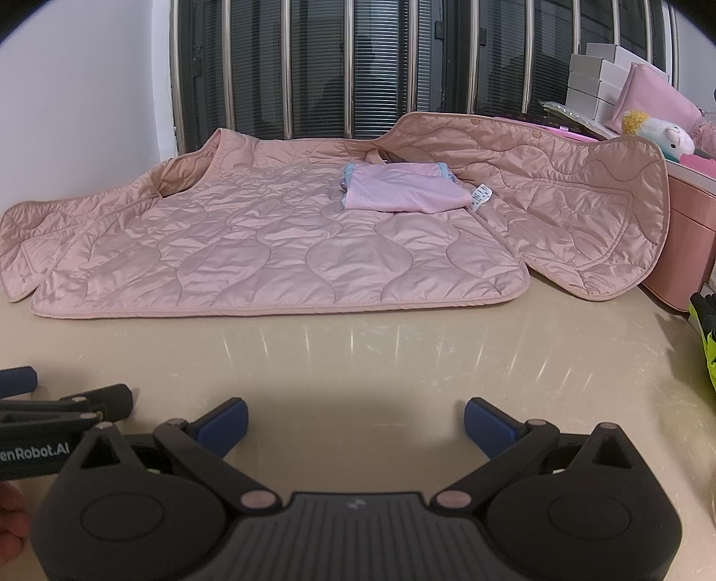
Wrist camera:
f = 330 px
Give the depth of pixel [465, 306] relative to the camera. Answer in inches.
approx. 9.0 inches
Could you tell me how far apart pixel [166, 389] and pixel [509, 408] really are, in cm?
approx. 19.0 centimetres
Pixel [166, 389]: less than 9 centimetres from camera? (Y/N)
N
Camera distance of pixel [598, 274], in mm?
approx. 261 millimetres
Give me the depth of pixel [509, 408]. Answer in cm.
approx. 15.9 centimetres
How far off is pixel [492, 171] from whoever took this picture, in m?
approx. 0.473 metres
